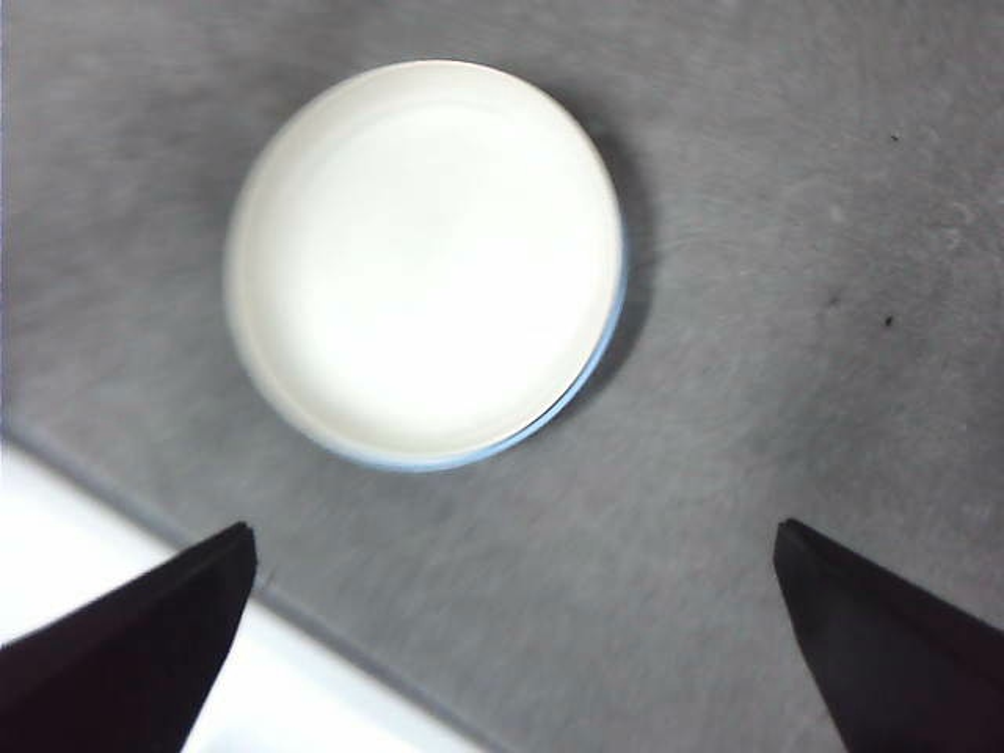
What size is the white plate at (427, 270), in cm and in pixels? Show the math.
True size ≈ 20.7 cm
Opposite edges: (425, 61), (425, 468)
Size in pixels = 468 - 61 = 407 px
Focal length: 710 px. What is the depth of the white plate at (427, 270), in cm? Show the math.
Depth = focal length × true size / size in pixels = 710 × 20.7 / 407 = 36.1 cm
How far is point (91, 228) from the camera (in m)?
0.45
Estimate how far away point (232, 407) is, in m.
0.40
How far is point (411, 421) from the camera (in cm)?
35.3
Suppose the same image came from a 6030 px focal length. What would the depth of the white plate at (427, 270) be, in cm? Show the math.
Depth = focal length × true size / size in pixels = 6030 × 20.7 / 407 = 306.7 cm
